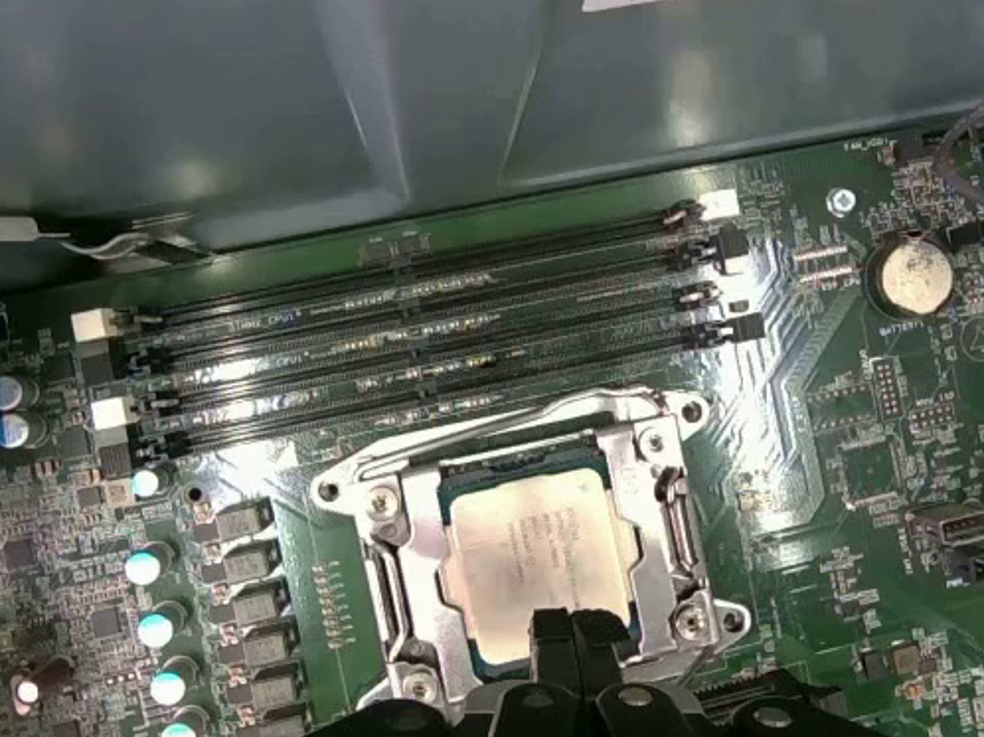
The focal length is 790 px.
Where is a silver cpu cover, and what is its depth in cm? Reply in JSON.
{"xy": [595, 532], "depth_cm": 19.3}
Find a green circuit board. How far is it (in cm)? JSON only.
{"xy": [858, 415], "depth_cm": 20.9}
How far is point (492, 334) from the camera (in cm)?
19.8
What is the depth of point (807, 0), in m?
0.112
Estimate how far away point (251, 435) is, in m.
0.192
